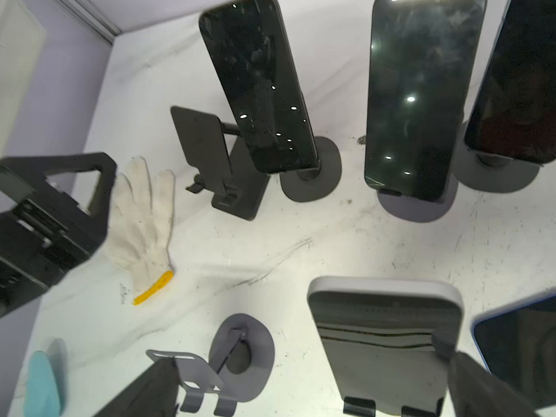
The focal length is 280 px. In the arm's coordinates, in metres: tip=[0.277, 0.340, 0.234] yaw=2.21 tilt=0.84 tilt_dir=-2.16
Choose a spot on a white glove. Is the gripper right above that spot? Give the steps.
White glove: pixel (142, 220)
Spot straight below the gripper: (355, 345)
Offset right in the image ≈ -0.333 m
Offset up in the image ≈ 0.130 m
Image right, in the arm's axes = (cos(yaw), sin(yaw)) = (cos(2.21), sin(2.21)) = (-0.597, 0.803)
Image up, in the arm's axes = (-sin(yaw), cos(yaw)) = (-0.803, -0.597)
Move = offset right × image right + offset up × image up = -0.333 × (-0.597, 0.803) + 0.130 × (-0.803, -0.597) = (0.094, -0.345) m
Goal = tip + move = (0.277, 0.340) + (0.094, -0.345) = (0.371, -0.005) m
Length of the move = √(0.094² + (-0.345)²) = 0.358 m
Lined up (within 0.02 m)? 0.358 ≥ 0.02, so no
